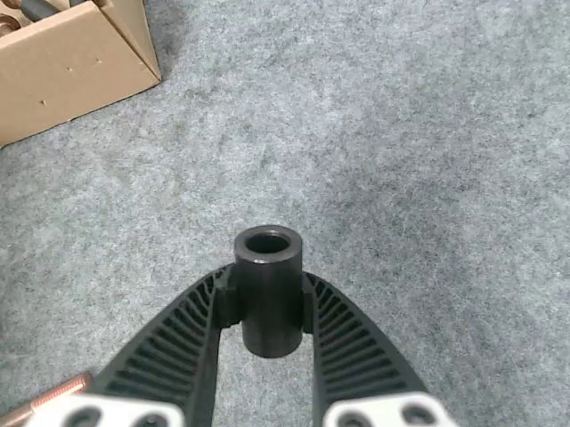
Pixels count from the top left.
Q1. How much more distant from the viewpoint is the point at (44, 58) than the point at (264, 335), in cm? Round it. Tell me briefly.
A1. The point at (44, 58) is farther from the camera than the point at (264, 335) by 9 cm.

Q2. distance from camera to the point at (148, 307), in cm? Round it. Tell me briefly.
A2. The distance from the camera to the point at (148, 307) is 22 cm.

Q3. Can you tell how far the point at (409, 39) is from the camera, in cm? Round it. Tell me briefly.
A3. The camera is separated from the point at (409, 39) by 24 cm.

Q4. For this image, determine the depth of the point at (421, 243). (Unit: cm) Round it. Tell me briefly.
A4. The point at (421, 243) has a depth from the camera of 21 cm.

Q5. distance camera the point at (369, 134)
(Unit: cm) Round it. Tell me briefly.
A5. The estimated depth of the point at (369, 134) from the camera is 23 cm.

